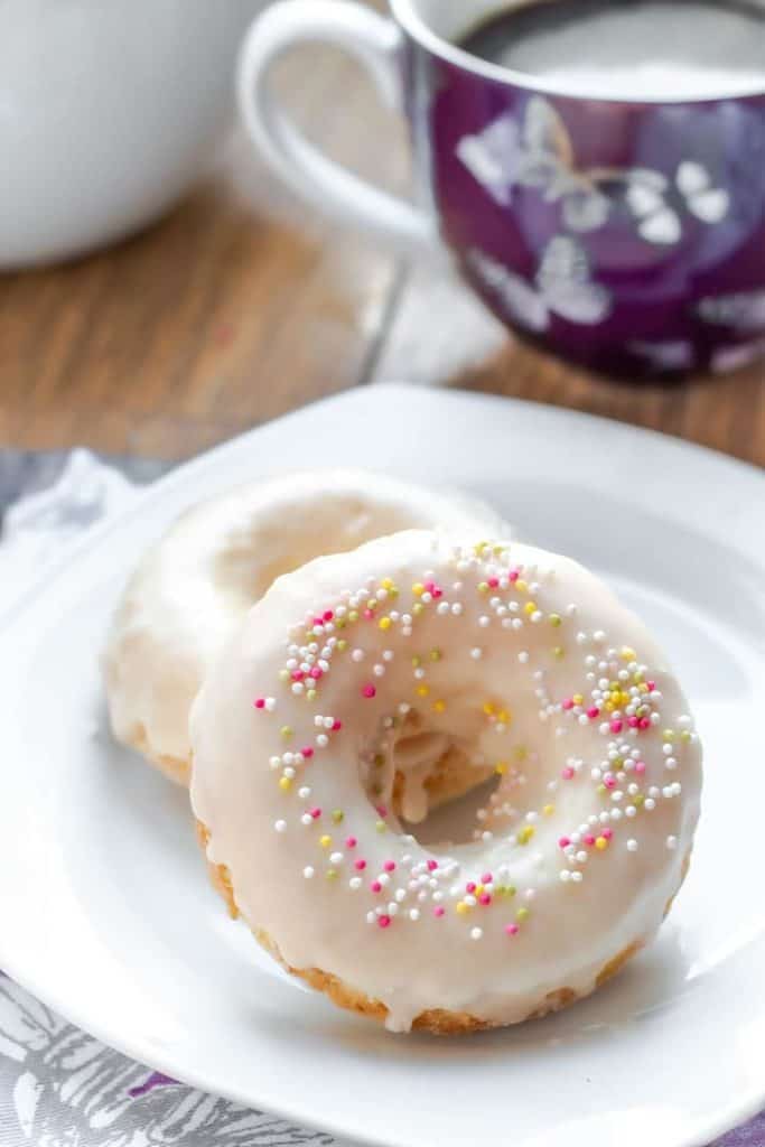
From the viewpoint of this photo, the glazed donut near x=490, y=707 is 39.4 centimeters away.
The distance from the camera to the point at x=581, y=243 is 46.9 centimeters.
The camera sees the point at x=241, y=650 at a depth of 38.9 centimeters.
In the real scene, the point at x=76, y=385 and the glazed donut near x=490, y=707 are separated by 16.6 centimeters, point to point.
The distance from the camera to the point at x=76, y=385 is 52.6 centimeters.
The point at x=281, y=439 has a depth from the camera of 47.9 centimeters.
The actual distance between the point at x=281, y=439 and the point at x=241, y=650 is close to 9.7 centimeters.
